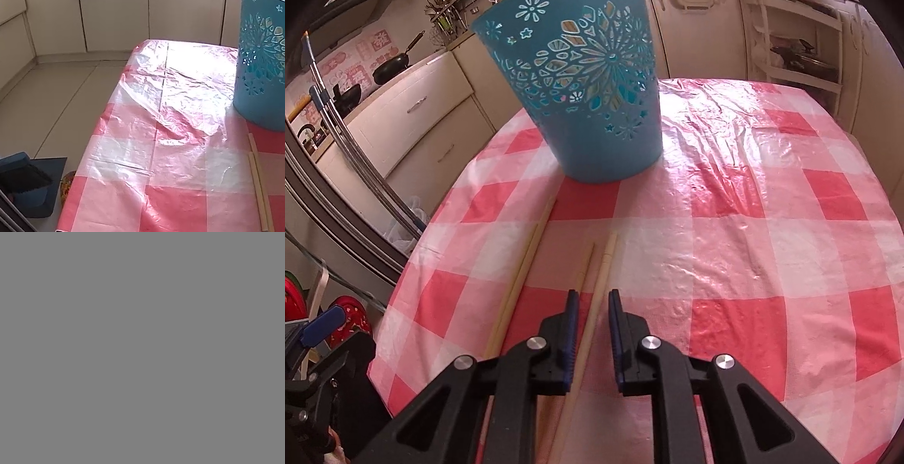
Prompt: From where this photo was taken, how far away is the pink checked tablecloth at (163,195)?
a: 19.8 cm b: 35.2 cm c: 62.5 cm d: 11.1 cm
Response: a: 19.8 cm

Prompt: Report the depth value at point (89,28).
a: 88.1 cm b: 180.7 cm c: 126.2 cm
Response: c: 126.2 cm

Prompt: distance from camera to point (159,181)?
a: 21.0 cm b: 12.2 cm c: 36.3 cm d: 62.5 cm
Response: a: 21.0 cm

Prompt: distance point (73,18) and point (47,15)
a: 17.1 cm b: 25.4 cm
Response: a: 17.1 cm

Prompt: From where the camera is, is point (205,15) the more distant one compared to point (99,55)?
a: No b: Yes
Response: a: No

